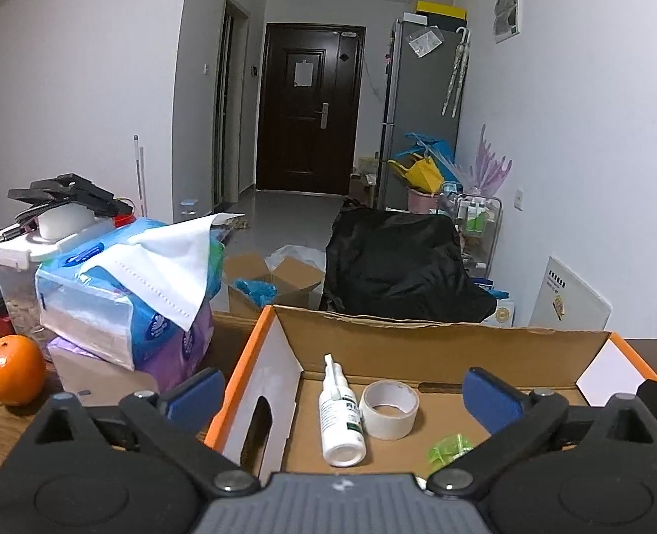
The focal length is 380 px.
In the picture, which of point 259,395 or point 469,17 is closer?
point 259,395

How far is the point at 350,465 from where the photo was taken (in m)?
0.230

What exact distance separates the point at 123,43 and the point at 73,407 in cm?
283.6

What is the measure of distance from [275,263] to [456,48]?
81.81 inches

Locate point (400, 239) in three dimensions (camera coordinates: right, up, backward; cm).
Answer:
(26.4, 10.2, -136.6)

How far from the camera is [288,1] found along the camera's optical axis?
367.1cm

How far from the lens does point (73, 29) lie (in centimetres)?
189.5

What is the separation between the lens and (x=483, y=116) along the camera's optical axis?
81.07 inches

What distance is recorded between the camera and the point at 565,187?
1.172 meters

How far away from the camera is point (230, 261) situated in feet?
6.090

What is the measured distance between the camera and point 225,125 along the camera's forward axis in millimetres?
3518

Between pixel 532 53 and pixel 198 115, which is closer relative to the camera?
pixel 532 53

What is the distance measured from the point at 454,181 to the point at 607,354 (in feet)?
6.285

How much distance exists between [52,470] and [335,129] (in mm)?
4598

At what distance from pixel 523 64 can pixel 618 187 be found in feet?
3.222

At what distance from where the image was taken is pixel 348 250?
52.07 inches

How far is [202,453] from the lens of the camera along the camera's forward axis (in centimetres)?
6.8

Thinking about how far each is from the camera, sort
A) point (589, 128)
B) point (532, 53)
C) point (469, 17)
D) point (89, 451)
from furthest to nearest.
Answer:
point (469, 17), point (532, 53), point (589, 128), point (89, 451)

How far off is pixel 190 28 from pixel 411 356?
9.054ft

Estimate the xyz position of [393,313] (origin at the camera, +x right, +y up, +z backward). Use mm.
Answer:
(229, -164, -1310)

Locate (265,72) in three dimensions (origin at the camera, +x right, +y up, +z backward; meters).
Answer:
(-0.783, 2.346, -4.063)

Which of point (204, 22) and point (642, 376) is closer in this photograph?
point (642, 376)

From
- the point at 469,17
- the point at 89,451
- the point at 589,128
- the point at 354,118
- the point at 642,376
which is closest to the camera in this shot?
the point at 89,451
